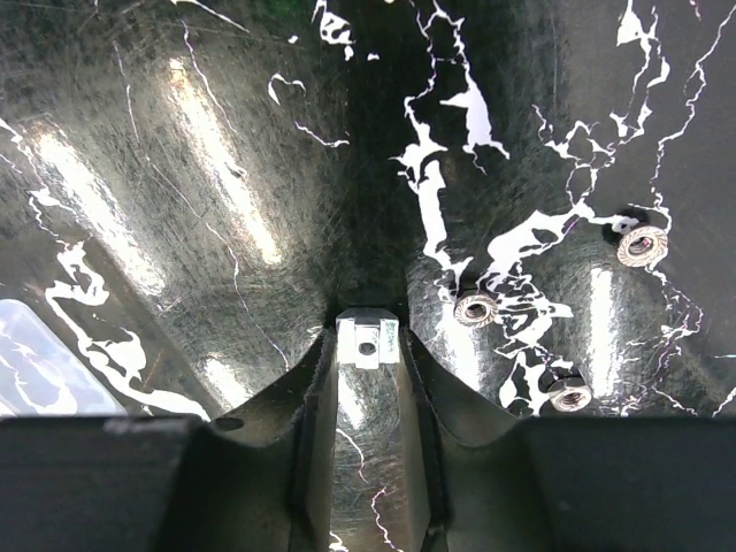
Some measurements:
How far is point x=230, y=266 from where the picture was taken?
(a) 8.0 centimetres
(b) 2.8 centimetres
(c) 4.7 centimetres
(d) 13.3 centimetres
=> d
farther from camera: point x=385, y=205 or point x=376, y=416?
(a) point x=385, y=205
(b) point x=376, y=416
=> b
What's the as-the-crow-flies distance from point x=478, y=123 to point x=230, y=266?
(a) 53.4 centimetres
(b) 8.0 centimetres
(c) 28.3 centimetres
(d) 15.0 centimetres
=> b
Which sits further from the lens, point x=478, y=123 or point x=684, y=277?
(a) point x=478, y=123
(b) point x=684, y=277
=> b
